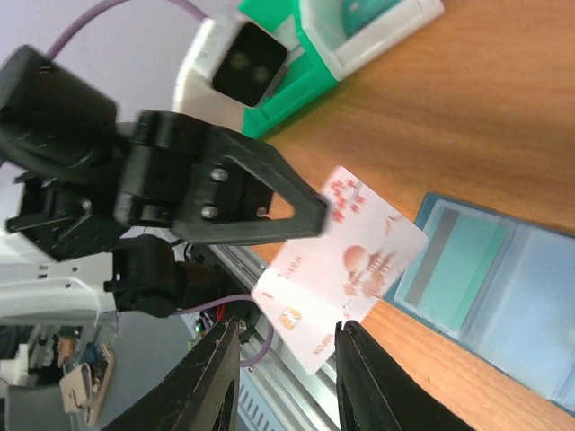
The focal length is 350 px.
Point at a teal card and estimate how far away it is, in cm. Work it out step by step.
Pixel: (456, 259)
Edges: (424, 315), (473, 216)
Span in the image = √((473 - 424)² + (315 - 216)²) = 110 px
Physical span ≈ 8.6 cm
Distance from the camera = focal length · physical span / span in the image = 350 · 8.6 / 110 = 27.4 cm
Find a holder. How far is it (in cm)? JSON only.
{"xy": [530, 296], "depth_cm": 22.6}
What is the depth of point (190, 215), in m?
0.192
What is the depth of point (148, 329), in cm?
63.2
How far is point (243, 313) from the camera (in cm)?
44.1
